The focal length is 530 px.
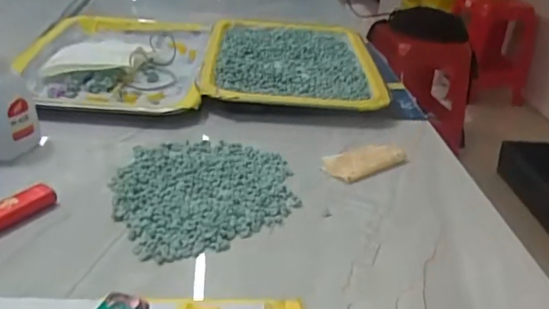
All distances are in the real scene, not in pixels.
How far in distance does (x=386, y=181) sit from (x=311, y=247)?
10.9cm

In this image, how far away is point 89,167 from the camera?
41.0cm

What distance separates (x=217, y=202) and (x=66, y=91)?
237 millimetres

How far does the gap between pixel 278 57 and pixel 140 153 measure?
0.274m

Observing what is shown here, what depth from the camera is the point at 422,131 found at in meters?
0.508

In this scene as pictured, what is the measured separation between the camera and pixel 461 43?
2.064m

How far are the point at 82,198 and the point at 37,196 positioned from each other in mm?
29

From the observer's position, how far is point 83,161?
0.418 metres

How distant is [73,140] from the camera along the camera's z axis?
447 millimetres

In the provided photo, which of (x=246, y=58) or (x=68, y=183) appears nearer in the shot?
(x=68, y=183)

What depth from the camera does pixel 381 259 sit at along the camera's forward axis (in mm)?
339

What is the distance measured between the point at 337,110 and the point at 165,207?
0.679ft

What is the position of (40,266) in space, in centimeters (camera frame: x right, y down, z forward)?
(-13.3, 6.4, 31.4)

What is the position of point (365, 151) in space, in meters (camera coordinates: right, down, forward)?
(0.079, -0.002, 0.453)

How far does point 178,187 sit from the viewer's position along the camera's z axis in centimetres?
38.9

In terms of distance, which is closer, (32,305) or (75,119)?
(32,305)

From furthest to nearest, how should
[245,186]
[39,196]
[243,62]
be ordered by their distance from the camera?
[243,62] > [245,186] > [39,196]

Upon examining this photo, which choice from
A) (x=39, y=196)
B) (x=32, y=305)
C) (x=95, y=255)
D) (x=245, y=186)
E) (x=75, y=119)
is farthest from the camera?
(x=75, y=119)

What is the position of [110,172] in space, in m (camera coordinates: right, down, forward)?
(-0.121, 0.013, 0.404)

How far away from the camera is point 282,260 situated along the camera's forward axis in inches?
12.99

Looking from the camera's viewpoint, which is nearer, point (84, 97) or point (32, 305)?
point (32, 305)

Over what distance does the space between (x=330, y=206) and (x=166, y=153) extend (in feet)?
0.461

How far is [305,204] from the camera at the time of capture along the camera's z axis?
0.384 m
